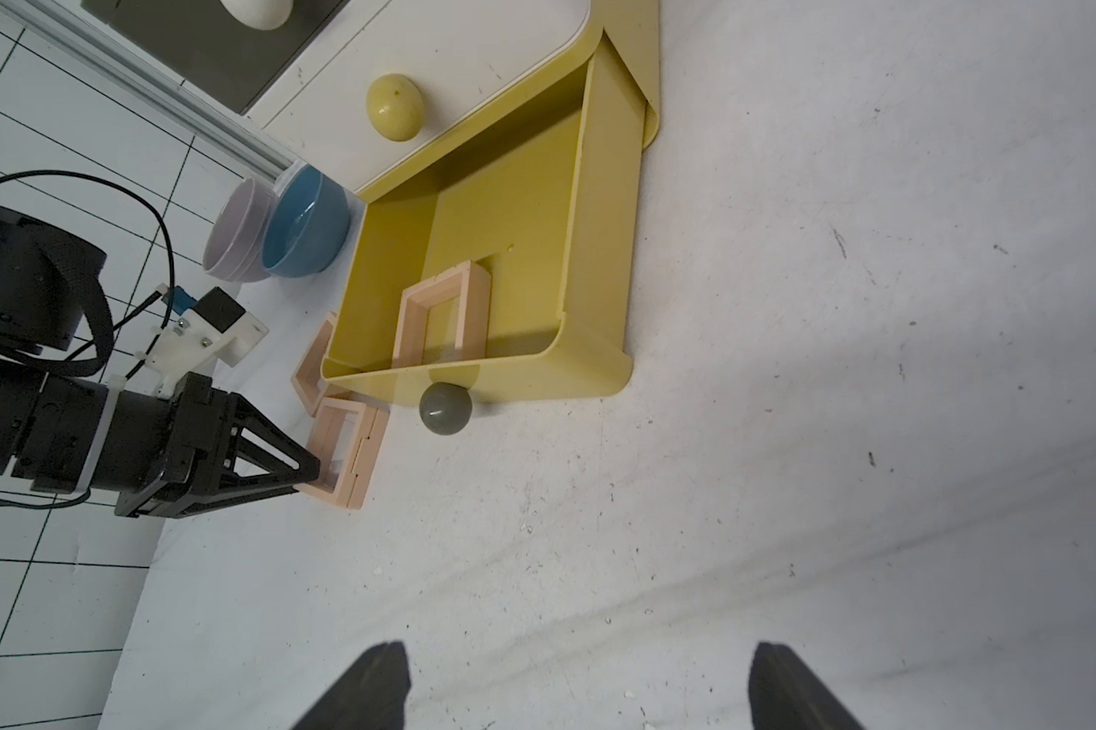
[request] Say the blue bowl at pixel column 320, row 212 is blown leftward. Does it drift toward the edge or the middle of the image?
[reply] The edge.
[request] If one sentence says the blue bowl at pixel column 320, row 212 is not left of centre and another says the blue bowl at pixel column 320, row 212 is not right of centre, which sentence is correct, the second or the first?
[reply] The second.
